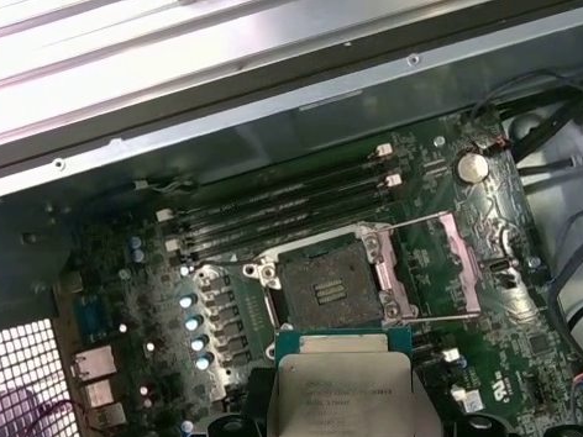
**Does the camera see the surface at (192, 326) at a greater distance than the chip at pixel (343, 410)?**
yep

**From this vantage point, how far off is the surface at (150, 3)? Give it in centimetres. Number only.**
36.3

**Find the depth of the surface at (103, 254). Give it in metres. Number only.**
0.336

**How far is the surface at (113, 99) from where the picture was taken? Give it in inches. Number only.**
14.2

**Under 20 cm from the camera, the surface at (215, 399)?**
nope

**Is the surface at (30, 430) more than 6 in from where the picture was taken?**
yep

